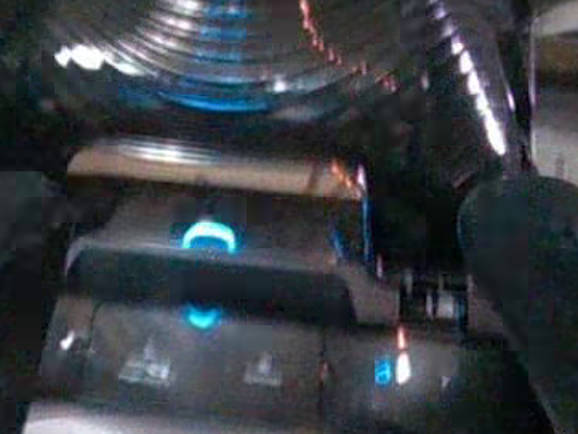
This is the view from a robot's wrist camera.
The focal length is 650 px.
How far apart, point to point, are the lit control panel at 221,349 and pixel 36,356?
341 millimeters
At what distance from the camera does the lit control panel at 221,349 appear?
417 millimeters
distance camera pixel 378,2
476 millimeters
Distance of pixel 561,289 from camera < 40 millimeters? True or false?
false
